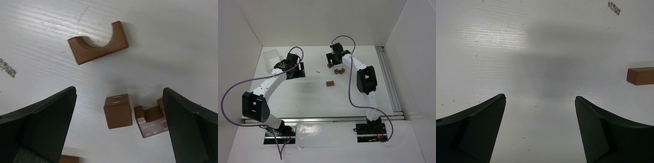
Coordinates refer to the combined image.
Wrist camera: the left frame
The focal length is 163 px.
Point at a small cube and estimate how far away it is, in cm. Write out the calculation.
Position in the image: (118, 111)
Endpoints: (115, 95), (120, 126)
Size in pixels = sqrt((120 - 115)**2 + (126 - 95)**2) = 31 px
True size ~ 3.9 cm
Depth = focal length * true size / size in pixels = 163 * 3.9 / 31 = 20.5 cm
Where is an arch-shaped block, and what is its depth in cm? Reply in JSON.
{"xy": [99, 52], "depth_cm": 17.3}
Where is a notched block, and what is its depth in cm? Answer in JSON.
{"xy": [152, 120], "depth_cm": 19.1}
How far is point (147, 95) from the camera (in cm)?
21.4
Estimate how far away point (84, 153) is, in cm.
23.4
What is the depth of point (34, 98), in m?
0.214
